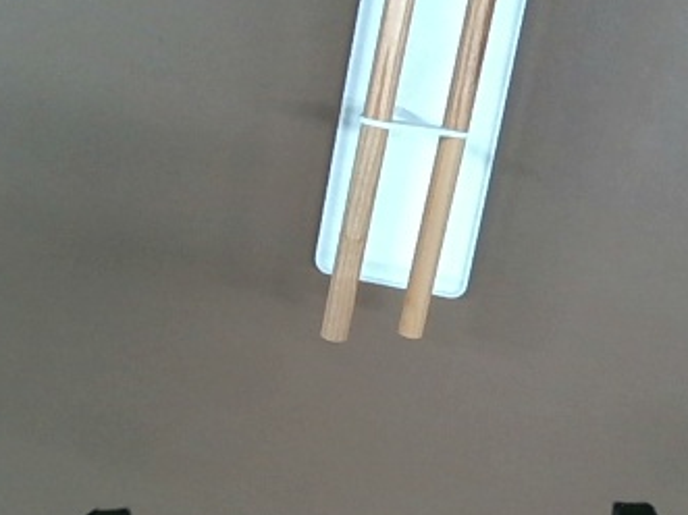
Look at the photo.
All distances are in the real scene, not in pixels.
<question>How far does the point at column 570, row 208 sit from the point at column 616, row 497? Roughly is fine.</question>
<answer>217 mm</answer>
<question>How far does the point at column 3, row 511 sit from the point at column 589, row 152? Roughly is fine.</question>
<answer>503 mm</answer>
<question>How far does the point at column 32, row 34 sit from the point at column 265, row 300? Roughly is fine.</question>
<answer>236 mm</answer>
